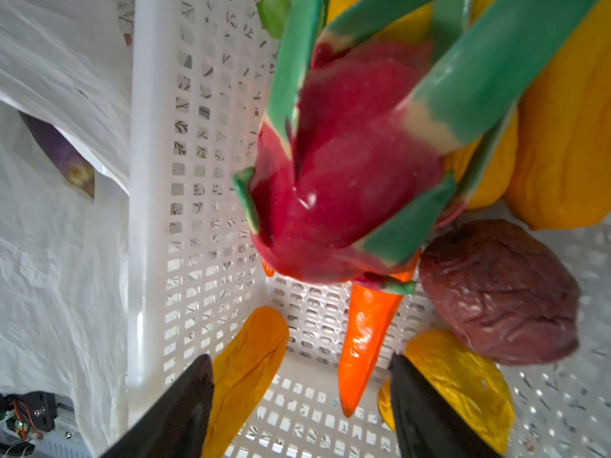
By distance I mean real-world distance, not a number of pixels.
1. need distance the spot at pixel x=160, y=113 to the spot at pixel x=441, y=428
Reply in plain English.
It's about 0.152 m.
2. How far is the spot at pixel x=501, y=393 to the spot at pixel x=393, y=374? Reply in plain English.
I get 0.108 m.
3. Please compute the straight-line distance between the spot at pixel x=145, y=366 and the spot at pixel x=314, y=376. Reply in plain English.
About 0.132 m, straight-line.
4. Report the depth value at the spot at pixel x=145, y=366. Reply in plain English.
0.146 m.
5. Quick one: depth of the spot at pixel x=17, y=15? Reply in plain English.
I'd estimate 0.139 m.
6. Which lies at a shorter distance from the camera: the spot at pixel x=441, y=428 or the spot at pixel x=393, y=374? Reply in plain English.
The spot at pixel x=441, y=428, by the look of it.
